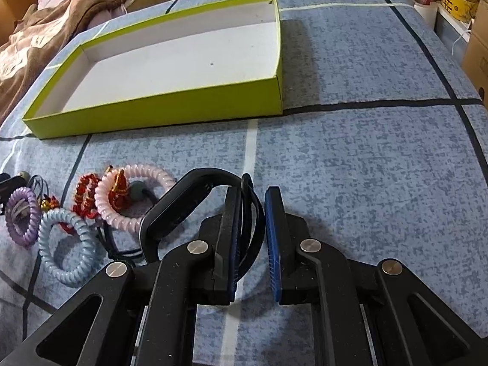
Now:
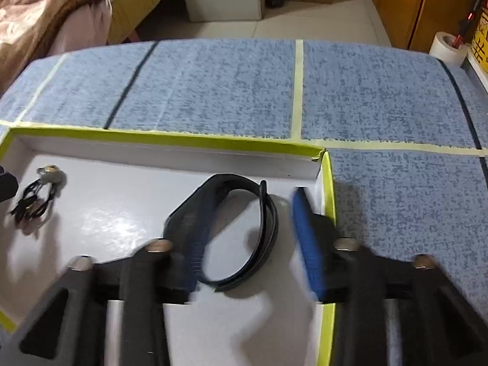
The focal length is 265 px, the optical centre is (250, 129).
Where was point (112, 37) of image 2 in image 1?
hidden
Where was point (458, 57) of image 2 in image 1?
[429, 11]
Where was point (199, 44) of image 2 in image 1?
out of view
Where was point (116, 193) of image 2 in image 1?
[162, 49]
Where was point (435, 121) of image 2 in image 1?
out of view
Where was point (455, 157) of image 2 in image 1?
[369, 6]
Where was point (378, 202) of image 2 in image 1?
[314, 23]
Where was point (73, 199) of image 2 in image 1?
[131, 62]
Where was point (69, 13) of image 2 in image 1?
[93, 15]
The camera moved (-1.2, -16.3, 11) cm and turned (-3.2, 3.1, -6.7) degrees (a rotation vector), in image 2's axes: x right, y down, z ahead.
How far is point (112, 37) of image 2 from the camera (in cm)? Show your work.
In image 1: hidden, so can't triangulate
Estimated depth ≈ 76.7 cm
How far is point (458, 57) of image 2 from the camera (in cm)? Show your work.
In image 1: (429, 11)
Lens distortion: too large to triangulate
Estimated depth ≈ 65.9 cm
